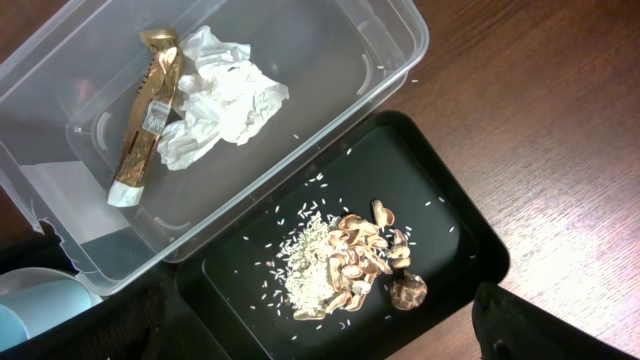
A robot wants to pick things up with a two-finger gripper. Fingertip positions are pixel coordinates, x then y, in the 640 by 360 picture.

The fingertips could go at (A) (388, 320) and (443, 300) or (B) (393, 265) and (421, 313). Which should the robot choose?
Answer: B

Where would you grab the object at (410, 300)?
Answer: [[378, 301], [433, 278]]

